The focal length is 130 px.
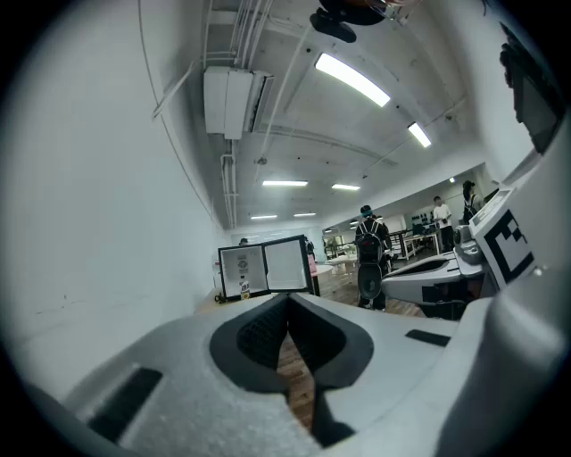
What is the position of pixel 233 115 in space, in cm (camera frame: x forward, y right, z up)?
(143.5, -71.6, 150.9)

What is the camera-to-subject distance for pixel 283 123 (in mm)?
2366

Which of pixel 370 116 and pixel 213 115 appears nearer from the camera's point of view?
pixel 213 115

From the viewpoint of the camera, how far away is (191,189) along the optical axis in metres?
1.649

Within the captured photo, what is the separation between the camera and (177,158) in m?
1.081

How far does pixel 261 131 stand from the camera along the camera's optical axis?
2.356 m

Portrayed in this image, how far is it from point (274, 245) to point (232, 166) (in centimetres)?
210.9

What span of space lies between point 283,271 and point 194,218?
62.36 inches

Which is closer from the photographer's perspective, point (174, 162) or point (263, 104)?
point (174, 162)

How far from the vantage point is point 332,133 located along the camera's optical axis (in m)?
2.773

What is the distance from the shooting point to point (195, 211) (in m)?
1.840

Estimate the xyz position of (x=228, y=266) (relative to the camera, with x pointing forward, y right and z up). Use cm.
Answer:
(129.4, -59.3, -40.0)

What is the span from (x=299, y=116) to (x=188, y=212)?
8.689ft

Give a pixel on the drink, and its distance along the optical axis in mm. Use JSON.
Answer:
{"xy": [243, 286], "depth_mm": 1021}

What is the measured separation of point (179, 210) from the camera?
1207 millimetres

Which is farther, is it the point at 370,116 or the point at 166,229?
the point at 370,116

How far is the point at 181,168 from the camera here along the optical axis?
1.226m

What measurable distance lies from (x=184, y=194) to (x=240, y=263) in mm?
1074
